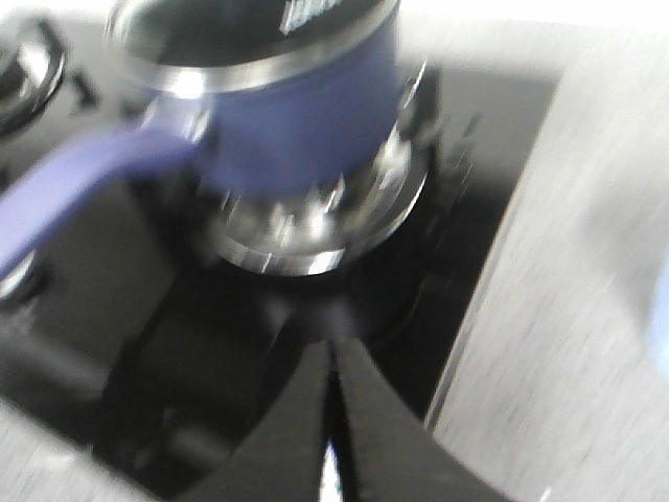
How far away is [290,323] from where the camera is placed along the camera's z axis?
0.34 m

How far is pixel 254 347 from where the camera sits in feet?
1.09

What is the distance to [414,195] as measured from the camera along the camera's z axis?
38.2cm

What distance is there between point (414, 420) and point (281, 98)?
0.20 m

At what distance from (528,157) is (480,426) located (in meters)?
0.21

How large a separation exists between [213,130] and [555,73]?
34.2 centimetres

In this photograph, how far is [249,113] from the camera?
0.26 m

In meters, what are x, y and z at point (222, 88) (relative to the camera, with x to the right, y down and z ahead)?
(-0.052, -0.072, 0.247)

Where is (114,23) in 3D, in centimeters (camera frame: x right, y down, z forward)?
(-12.6, -12.5, 30.1)

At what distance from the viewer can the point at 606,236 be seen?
34.7 cm

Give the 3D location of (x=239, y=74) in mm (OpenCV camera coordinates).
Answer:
(-44, -78, 247)

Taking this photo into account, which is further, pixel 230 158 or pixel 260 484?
pixel 230 158

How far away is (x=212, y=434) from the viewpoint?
29.9 centimetres

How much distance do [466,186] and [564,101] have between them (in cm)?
13.1

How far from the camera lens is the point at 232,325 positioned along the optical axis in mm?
346

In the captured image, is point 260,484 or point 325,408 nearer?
point 260,484

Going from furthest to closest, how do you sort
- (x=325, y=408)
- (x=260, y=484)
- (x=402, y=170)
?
(x=402, y=170) → (x=325, y=408) → (x=260, y=484)

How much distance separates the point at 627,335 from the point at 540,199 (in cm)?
11.5

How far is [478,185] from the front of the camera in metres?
0.39

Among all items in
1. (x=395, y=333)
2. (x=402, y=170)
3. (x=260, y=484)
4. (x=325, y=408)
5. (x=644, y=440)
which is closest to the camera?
(x=260, y=484)

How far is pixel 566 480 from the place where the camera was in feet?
0.85

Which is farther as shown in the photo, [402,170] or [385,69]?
[402,170]

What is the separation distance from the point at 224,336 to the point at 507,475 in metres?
0.19
